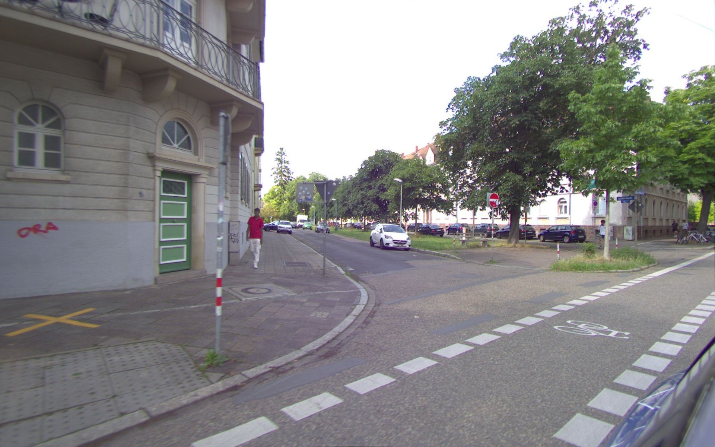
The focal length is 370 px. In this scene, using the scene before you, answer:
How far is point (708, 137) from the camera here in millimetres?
23759

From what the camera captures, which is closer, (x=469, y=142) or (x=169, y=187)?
(x=169, y=187)

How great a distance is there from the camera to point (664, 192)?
36.6 meters

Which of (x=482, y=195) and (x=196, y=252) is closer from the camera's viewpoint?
(x=196, y=252)

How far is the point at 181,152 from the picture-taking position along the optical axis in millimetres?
8764

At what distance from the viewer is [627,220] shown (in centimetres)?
2892

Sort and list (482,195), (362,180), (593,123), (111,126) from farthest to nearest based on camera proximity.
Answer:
1. (362,180)
2. (482,195)
3. (593,123)
4. (111,126)

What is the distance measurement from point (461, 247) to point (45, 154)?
58.5 feet

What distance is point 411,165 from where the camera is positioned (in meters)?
32.0

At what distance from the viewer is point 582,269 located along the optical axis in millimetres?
12390

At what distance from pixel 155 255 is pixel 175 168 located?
79.0 inches

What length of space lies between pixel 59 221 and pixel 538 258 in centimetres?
1581

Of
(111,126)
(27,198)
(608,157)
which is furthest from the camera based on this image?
(608,157)

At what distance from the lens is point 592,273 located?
11.3 m

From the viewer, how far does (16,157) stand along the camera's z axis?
22.7 feet

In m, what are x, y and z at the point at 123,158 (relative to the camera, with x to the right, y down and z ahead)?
(-4.59, -1.16, 7.40)

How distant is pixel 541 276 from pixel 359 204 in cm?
2870

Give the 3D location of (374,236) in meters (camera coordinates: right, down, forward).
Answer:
(1.36, 1.05, 23.44)

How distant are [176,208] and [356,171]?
40.9 meters

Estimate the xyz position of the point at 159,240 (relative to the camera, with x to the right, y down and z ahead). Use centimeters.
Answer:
(-443, 46, 845)

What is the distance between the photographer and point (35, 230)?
654 centimetres

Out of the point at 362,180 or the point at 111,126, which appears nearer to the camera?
the point at 111,126

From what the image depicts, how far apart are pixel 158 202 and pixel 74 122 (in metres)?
2.06
